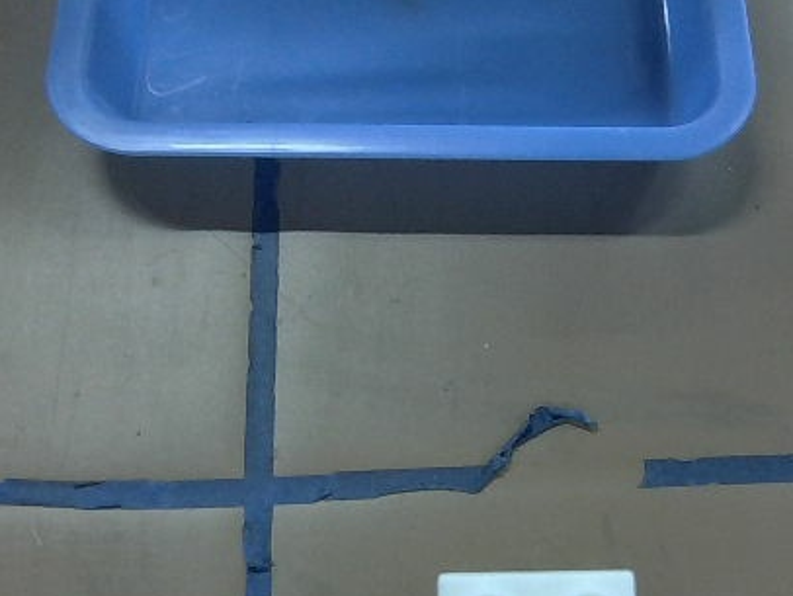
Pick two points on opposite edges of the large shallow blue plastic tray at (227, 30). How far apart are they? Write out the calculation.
Physical size: about 26.0 cm
Edges: (57, 32), (747, 32)
Apparent size = 747 - 57 = 690 px
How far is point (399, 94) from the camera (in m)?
0.370
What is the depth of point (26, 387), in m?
0.325
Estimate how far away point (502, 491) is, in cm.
31.8
